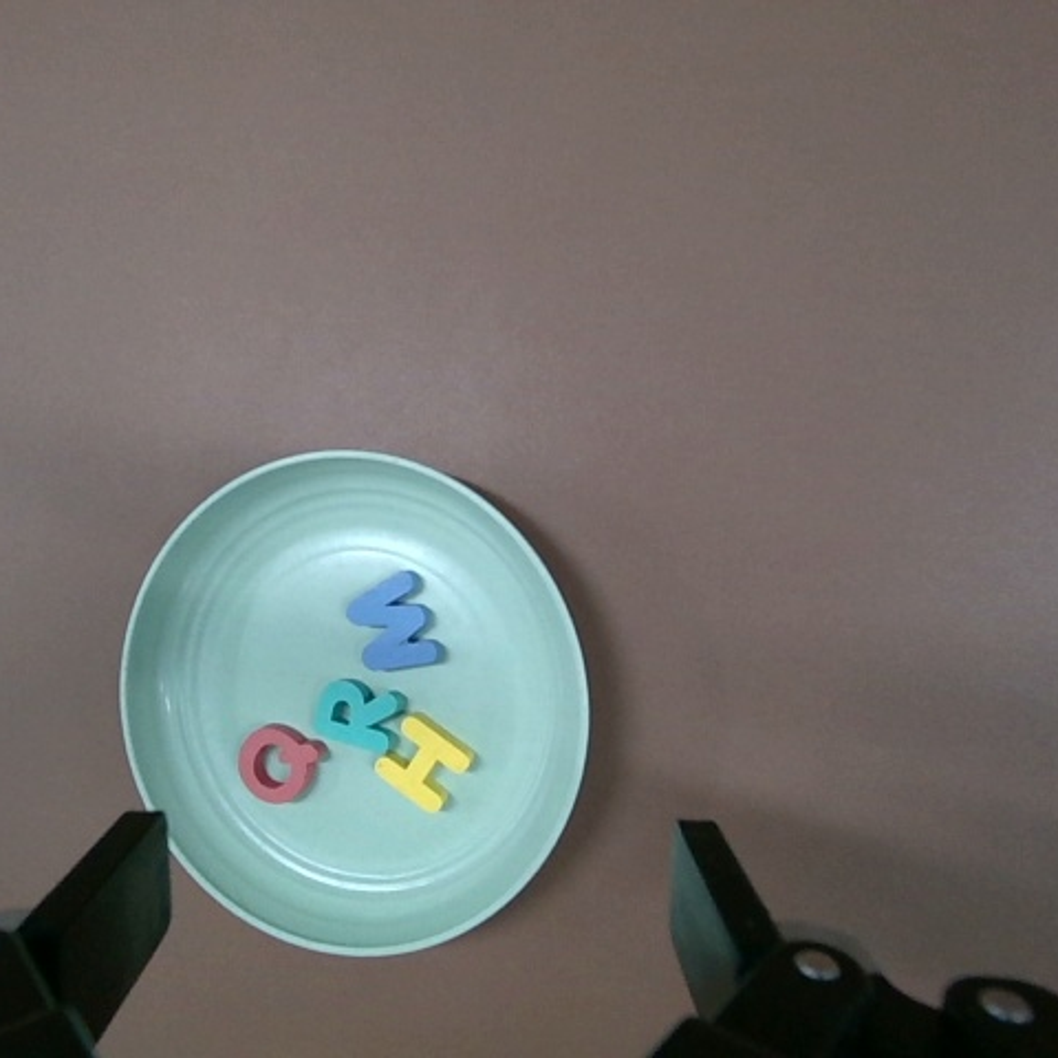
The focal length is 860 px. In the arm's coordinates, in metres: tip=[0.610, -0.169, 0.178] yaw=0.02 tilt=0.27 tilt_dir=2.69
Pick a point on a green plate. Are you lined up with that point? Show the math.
Green plate: pixel (241, 633)
Going straight down, the gripper lands at: (555, 714)
Error right in the image ~ -0.138 m
Error up in the image ~ 0.030 m
Image right, in the arm's axes = (cos(yaw), sin(yaw)) = (cos(0.02), sin(0.02)) = (1.000, 0.020)
Image up, in the arm's axes = (-sin(yaw), cos(yaw)) = (-0.020, 1.000)
Move = error right * image right + error up * image up = -0.138 * (1.000, 0.020) + 0.030 * (-0.020, 1.000) = (-0.139, 0.027) m
New position = tip + move = (0.610, -0.169) + (-0.139, 0.027) = (0.471, -0.142) m
Length of the move = sqrt((-0.139)**2 + 0.027**2) = 0.142 m
Lined up (within 0.02 m)? 0.142 >= 0.02, so no
